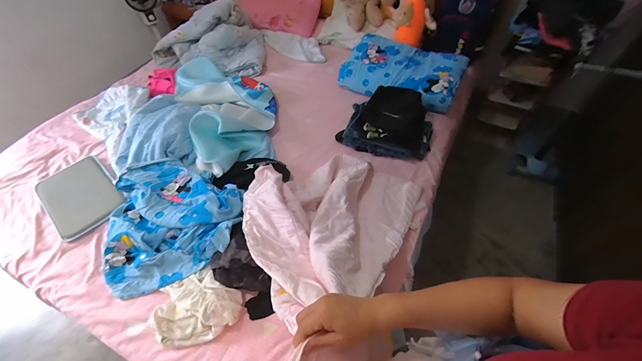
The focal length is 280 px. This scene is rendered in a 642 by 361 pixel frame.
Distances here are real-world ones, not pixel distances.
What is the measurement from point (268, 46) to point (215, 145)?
3.244ft

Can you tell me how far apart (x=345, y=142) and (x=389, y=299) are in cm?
90.4

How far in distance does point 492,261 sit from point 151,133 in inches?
68.66

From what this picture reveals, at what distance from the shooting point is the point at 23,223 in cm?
104.7

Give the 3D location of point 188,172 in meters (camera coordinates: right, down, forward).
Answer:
(-0.482, -0.027, 1.007)

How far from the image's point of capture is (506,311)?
34.8cm

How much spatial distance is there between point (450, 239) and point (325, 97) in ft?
3.307

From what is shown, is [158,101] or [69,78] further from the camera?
[69,78]

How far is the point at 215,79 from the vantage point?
1478mm

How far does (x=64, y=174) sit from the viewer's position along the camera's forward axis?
45.43 inches

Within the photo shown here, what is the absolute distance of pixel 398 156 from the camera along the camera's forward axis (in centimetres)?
116.1

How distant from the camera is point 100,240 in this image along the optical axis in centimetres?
98.2

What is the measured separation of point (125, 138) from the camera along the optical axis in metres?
1.148

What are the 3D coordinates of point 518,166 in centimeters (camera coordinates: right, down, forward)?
(132.0, -9.4, 184.2)

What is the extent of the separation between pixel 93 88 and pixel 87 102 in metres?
0.991

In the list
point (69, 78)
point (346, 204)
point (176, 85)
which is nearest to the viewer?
point (346, 204)

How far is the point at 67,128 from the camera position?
134.2 centimetres

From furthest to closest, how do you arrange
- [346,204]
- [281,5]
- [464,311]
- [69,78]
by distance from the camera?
[69,78] → [281,5] → [346,204] → [464,311]

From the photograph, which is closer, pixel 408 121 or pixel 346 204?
pixel 346 204

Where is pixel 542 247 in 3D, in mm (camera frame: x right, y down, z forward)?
(1221, 371, 1524)

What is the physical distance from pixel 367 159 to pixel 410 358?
864 millimetres

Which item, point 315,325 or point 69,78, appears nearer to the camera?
point 315,325

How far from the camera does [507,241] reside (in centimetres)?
156.9
